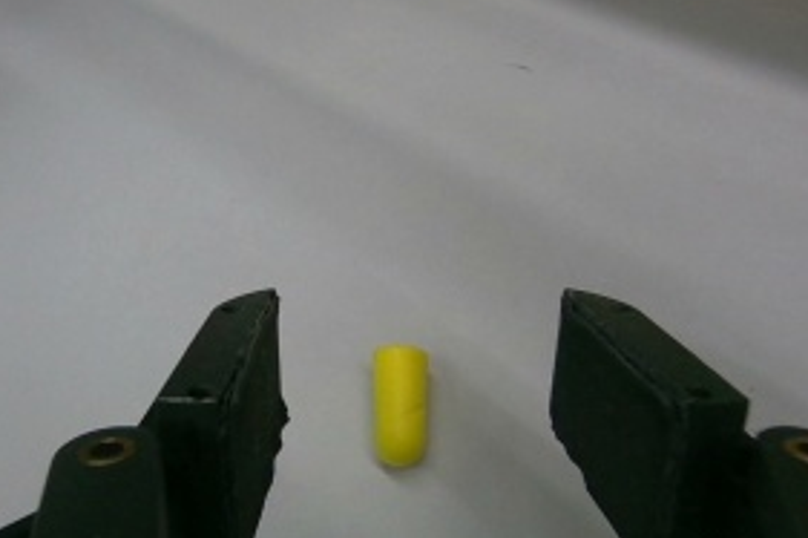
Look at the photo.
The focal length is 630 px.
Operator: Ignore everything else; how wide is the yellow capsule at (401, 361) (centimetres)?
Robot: 1.1 cm
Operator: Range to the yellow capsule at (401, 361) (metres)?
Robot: 0.135 m
